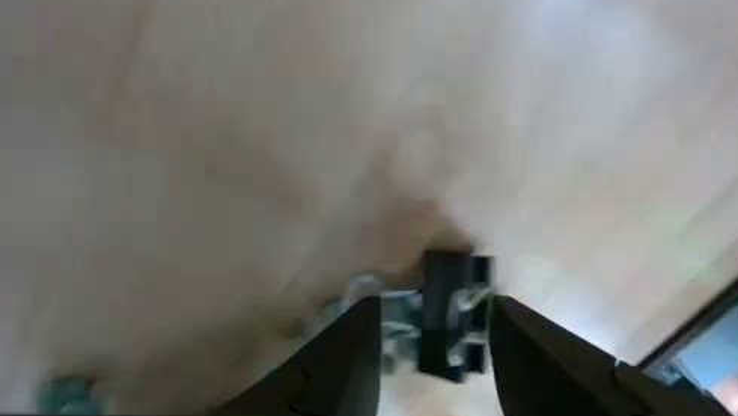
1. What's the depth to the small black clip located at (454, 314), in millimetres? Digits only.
122
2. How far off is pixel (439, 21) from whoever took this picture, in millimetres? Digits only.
91
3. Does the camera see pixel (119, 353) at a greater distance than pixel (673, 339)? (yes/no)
no
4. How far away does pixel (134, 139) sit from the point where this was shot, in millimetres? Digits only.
81
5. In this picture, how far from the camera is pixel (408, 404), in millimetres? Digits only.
183
